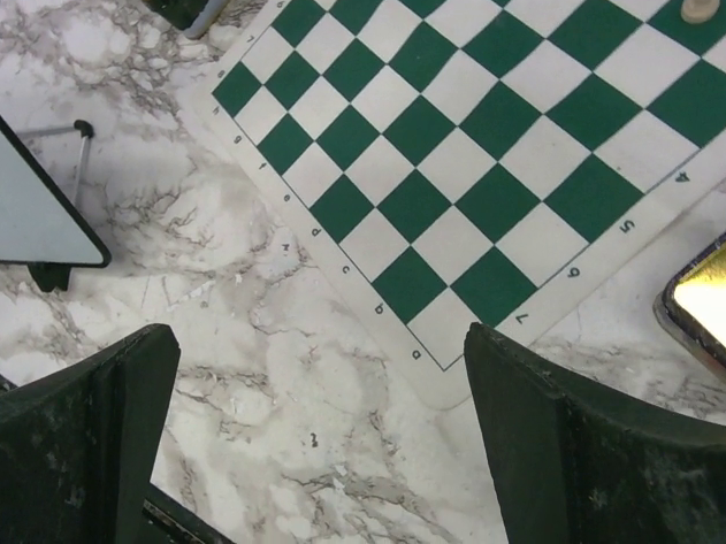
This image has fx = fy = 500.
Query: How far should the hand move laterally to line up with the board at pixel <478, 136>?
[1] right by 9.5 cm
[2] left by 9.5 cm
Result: [1] right by 9.5 cm
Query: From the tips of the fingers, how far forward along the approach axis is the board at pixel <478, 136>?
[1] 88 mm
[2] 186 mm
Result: [2] 186 mm
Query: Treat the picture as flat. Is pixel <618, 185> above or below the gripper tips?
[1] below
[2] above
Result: [2] above
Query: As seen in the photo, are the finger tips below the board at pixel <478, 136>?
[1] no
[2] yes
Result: [2] yes
